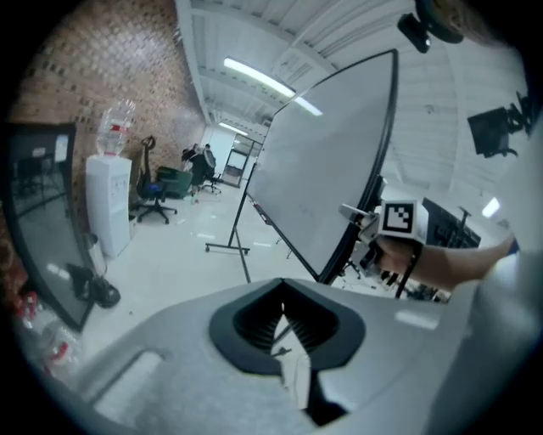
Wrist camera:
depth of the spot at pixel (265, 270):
1454 millimeters
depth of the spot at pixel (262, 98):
2106 millimeters
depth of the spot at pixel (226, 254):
1426 millimeters
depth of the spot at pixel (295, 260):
1922 millimeters
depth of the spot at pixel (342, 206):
295 millimeters
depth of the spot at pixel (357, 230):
266 millimeters
